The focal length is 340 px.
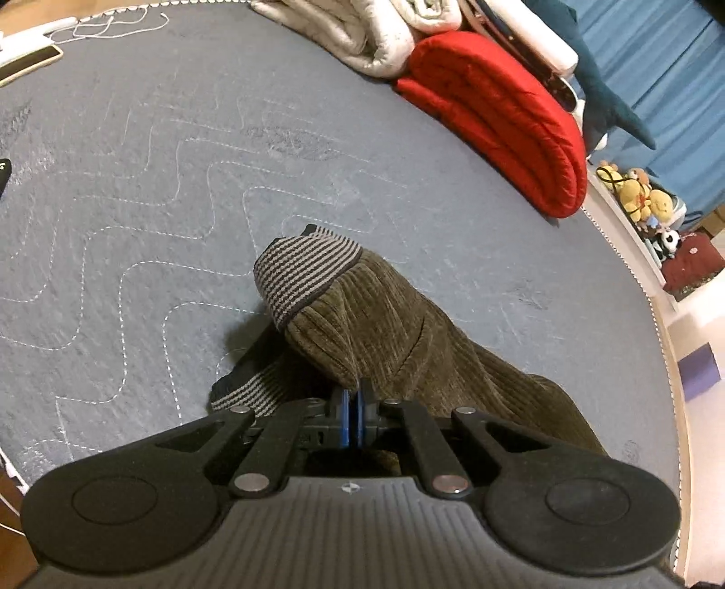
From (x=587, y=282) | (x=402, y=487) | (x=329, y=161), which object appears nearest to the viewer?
(x=402, y=487)

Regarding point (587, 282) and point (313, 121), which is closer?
point (313, 121)

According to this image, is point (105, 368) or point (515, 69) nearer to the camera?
point (105, 368)

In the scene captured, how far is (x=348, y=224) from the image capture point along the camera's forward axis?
0.37 m

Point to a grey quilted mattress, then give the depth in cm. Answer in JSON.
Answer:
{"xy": [159, 190], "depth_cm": 26.7}

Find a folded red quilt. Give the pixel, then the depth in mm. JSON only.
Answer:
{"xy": [503, 118], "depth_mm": 673}

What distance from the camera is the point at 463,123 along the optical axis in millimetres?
739

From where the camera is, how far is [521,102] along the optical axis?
61.3 cm

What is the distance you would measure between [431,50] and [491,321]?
26.46 inches

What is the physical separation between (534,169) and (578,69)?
406mm

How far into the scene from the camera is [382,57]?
25.72 inches

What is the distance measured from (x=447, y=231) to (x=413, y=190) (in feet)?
0.28

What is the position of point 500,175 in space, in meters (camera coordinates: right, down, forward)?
(0.385, -0.333, 0.785)

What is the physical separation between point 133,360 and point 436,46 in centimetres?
85.4

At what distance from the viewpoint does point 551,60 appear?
0.58 m

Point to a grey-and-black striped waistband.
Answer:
(304, 272)

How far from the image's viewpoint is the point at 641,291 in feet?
3.69

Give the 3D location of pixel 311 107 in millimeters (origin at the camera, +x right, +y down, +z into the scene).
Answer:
(-76, -328, 495)

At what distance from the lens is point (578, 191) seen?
708mm

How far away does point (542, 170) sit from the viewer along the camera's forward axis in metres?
0.71
